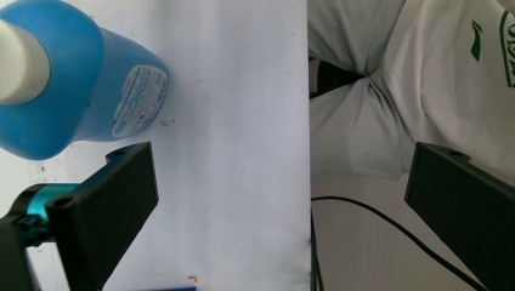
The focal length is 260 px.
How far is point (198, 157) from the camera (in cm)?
29.6
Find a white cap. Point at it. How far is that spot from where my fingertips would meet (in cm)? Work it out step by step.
Where the fingertips would meet: at (280, 163), depth ≈ 11.4 cm
White cap: at (23, 57), depth ≈ 10.3 cm
Forward = object depth - fingertip depth = 10.3 - 11.4 = -1.1 cm
Right of the fingertips ≈ -10.2 cm
Down from the fingertips ≈ -4.2 cm
Straight-line distance = sqrt(forward^2 + right^2 + down^2) = sqrt((-1.1)^2 + (-10.2)^2 + (-4.2)^2) = 11.1 cm
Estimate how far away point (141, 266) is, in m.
0.305
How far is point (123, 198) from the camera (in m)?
0.076
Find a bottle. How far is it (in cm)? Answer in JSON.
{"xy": [84, 81], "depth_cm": 12.8}
